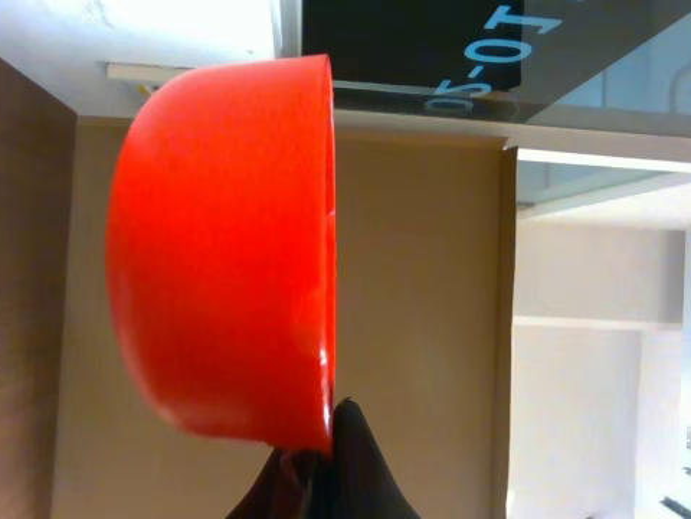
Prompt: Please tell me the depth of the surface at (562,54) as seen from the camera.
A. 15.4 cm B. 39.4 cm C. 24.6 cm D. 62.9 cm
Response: D

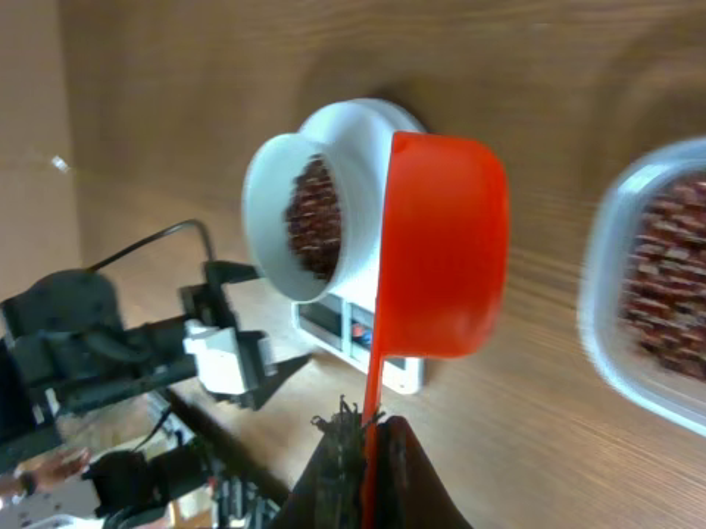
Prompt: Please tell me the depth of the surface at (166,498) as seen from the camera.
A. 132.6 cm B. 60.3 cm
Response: B

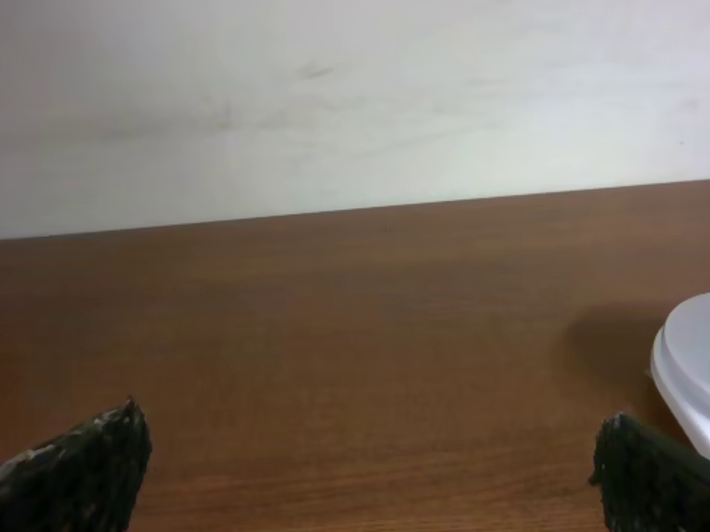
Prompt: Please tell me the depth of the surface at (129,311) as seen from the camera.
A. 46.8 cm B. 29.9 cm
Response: A

